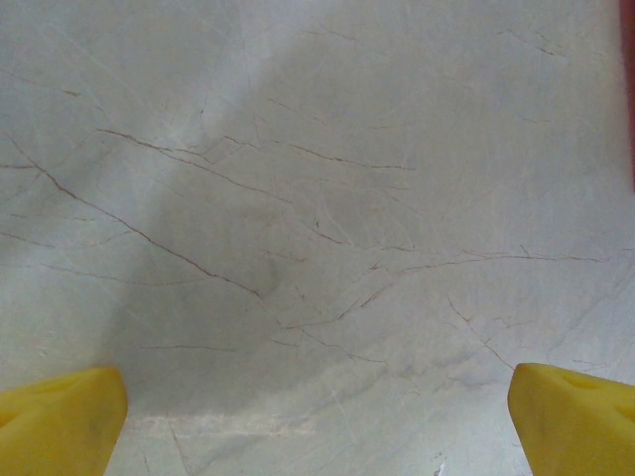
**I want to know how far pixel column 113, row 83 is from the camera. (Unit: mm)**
87 mm

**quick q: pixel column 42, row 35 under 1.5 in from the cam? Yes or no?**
no

